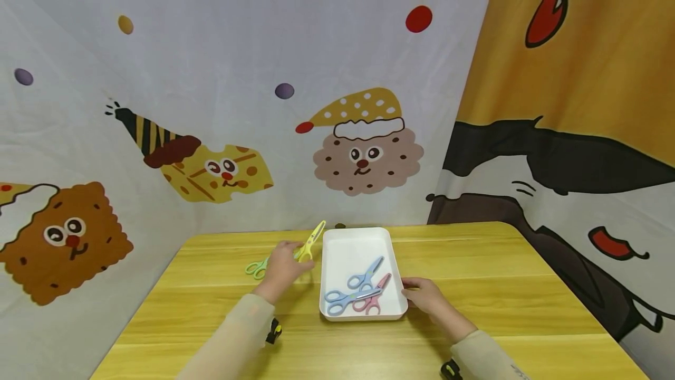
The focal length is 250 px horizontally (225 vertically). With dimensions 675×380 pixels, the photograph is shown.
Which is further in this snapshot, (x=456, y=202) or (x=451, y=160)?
(x=456, y=202)

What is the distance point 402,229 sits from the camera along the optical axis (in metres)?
0.761

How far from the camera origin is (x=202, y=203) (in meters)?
0.697

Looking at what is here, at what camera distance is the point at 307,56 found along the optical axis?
44.7cm

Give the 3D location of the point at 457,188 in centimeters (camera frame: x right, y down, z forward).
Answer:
(34.1, -0.6, 68.7)

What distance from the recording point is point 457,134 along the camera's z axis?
57.3 centimetres

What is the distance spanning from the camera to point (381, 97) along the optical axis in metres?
0.507

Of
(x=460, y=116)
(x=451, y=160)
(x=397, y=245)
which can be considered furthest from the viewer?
(x=397, y=245)

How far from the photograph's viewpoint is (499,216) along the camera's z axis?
0.765 m

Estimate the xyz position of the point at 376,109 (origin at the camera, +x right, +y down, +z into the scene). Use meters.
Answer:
(0.087, -0.188, 0.521)

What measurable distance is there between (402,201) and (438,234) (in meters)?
0.158

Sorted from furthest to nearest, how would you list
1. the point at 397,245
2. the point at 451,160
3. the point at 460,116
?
the point at 397,245 > the point at 451,160 > the point at 460,116

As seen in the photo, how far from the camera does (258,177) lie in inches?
24.75

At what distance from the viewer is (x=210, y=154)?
58.5 cm

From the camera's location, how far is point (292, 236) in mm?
740

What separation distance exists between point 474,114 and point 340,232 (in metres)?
0.469

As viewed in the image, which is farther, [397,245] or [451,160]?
[397,245]

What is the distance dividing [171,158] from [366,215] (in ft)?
1.770

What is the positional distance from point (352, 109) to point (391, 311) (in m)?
0.490

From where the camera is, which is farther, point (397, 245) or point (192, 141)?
point (397, 245)

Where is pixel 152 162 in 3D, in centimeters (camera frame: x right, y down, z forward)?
(-43.8, -7.5, 59.0)

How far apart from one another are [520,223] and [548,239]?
0.264ft

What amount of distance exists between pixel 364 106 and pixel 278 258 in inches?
15.36
